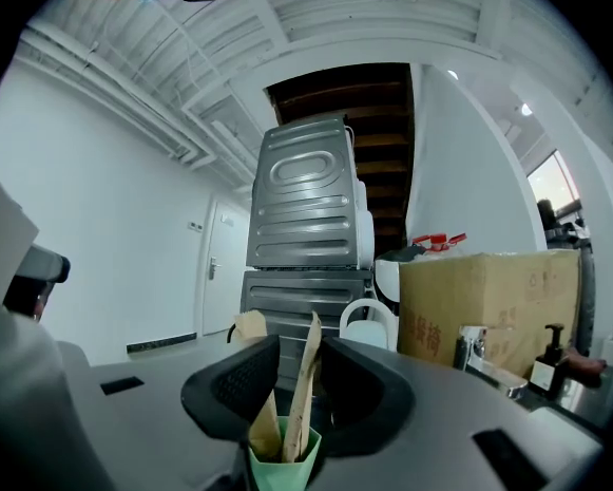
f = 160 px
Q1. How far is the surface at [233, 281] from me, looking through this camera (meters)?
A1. 2.412 m

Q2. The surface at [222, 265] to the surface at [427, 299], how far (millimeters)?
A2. 2449 mm

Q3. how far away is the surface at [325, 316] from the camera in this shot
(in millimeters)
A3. 533 mm

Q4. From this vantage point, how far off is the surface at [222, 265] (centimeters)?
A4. 221.4 cm

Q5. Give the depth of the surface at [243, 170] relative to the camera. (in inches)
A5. 82.8 in

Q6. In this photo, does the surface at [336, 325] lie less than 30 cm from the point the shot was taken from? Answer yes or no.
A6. no

